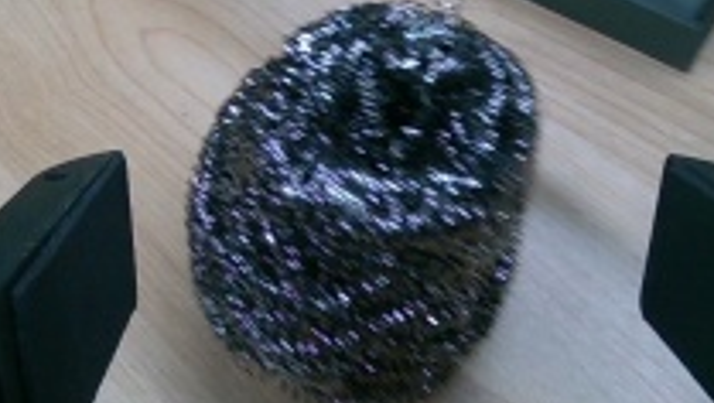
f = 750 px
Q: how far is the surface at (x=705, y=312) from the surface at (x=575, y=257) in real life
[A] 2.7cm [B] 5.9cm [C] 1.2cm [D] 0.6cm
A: [B]
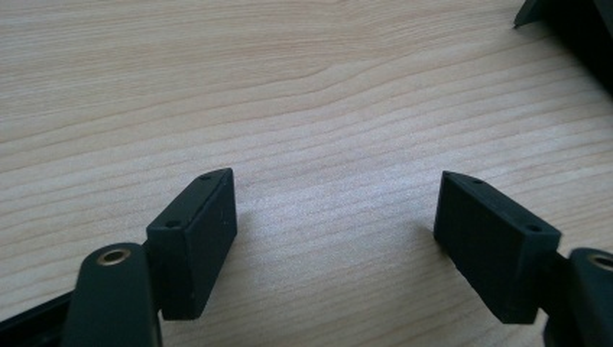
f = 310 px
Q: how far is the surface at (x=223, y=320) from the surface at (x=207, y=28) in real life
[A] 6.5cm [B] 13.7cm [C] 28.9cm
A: [B]
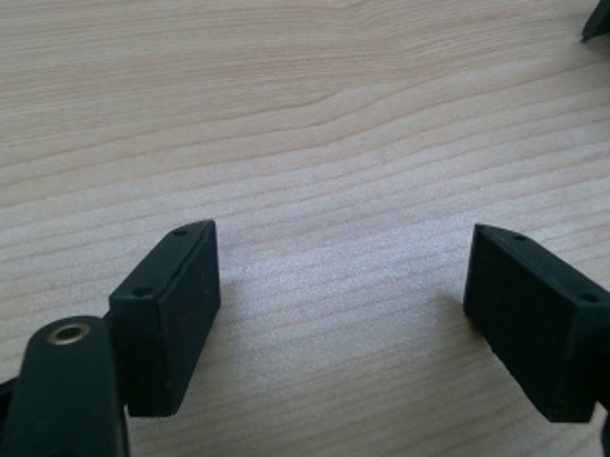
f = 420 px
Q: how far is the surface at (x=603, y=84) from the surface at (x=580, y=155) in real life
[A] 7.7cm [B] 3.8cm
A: [B]
